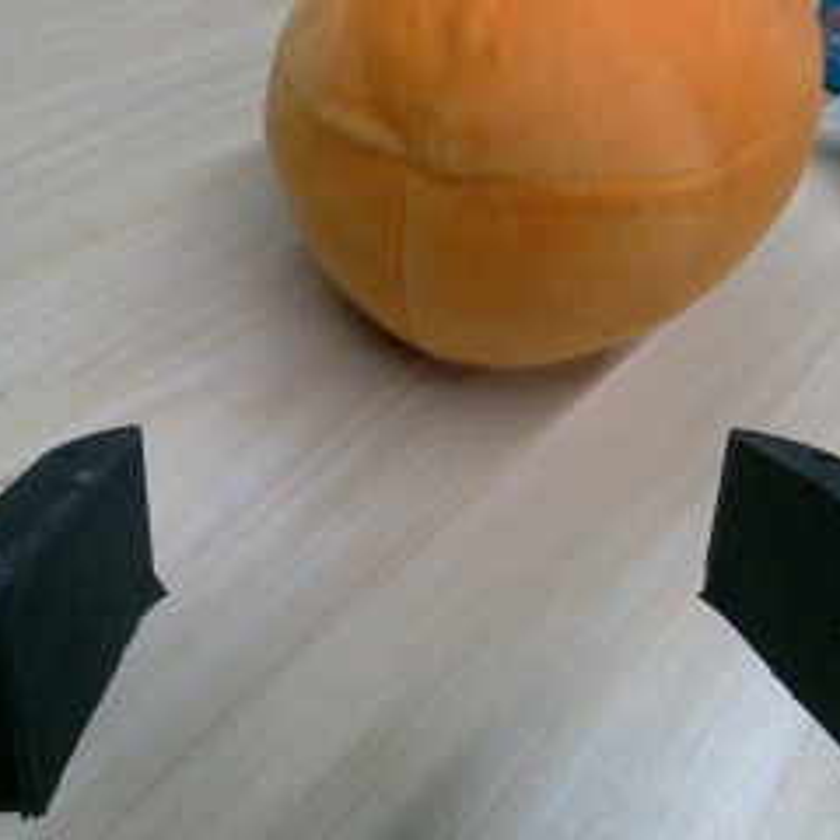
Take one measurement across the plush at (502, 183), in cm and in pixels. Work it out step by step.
Actual size ≈ 10.7 cm
Opposite edges: (281, 183), (796, 183)
Size in the image = 796 - 281 = 515 px
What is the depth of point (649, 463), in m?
0.19
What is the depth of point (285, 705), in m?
0.15
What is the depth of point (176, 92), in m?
0.27
